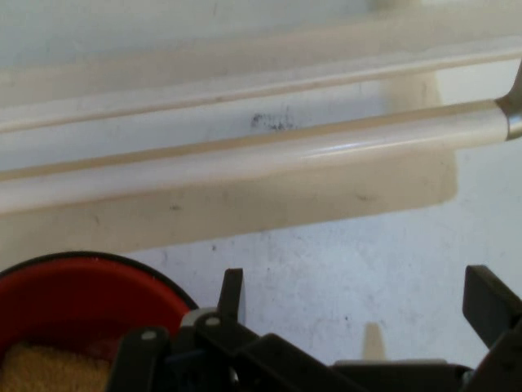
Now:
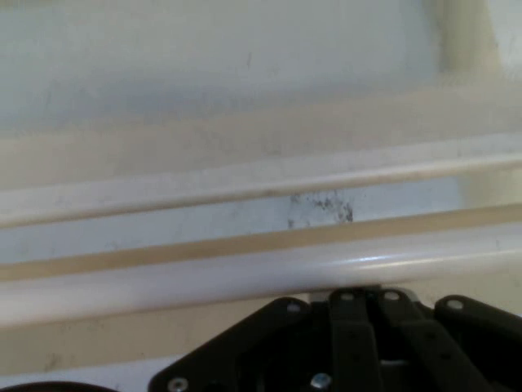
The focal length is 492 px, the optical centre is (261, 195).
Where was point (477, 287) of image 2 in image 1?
[393, 187]
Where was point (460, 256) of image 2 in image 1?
[359, 148]
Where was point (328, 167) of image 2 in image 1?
[257, 81]
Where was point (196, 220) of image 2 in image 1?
[173, 143]
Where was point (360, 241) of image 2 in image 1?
[290, 141]
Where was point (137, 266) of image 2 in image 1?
[129, 163]
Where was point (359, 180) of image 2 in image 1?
[277, 89]
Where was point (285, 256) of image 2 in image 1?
[236, 152]
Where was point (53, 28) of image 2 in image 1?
out of view
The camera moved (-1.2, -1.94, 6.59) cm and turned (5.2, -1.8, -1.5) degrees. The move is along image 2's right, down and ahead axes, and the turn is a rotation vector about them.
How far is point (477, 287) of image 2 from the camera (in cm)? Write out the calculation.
Match in image 1: (393, 187)
Lens distortion: small
Corrected for the turn = (393, 187) rotated by (-5.2, 1.8, 1.5) degrees = (410, 236)
Parallax in x = 410 − 477 = -67 px
Pixels from centre = 410 − 261 = 149 px
Depth = (focal length × move right − pixels from centre × move ahead) / parallax = (492 × (-1.2) − 149 × 6.59) / (-67) = (-590.4 − 981.91) / (-67) = -1572.31 / (-67) = 23.5 cm
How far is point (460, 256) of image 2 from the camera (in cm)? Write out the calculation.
Match in image 1: (359, 148)
Lens distortion: small
Corrected for the turn = (359, 148) rotated by (-5.2, 1.8, 1.5) degrees = (375, 195)
Parallax in x = 375 − 460 = -85 px
Pixels from centre = 375 − 261 = 114 px
Depth = (focal length × move right − pixels from centre × move ahead) / parallax = (492 × (-1.2) − 114 × 6.59) / (-85) = (-590.4 − 751.26) / (-85) = -1341.66 / (-85) = 15.8 cm
